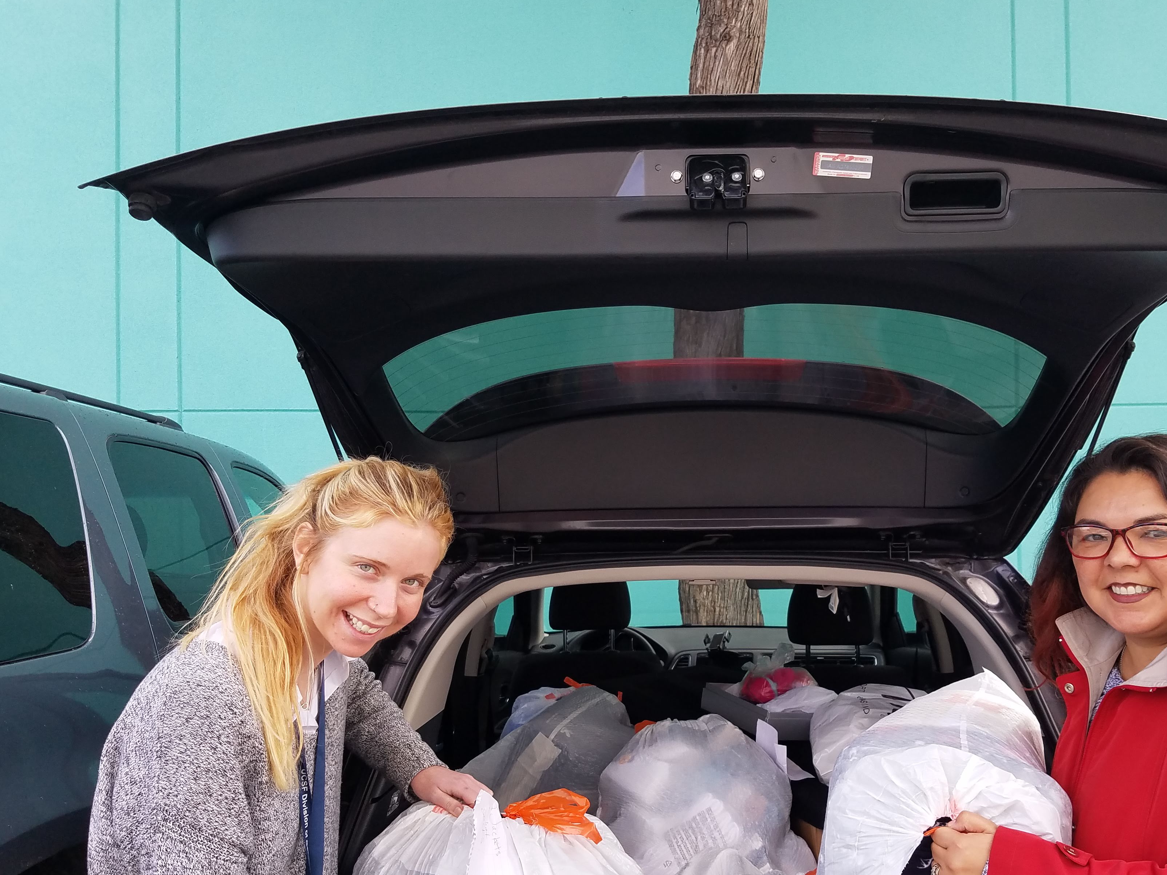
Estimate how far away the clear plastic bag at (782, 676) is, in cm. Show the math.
Edges: (738, 691), (793, 654)
Real size ~ 15.6 cm
Size in the image = sqrt((793 - 738)**2 + (691 - 654)**2) = 66 px
Focal length ~ 1100 px
Distance from the camera = focal length * real size / size in the image = 1100 * 15.6 / 66 = 260.0 cm
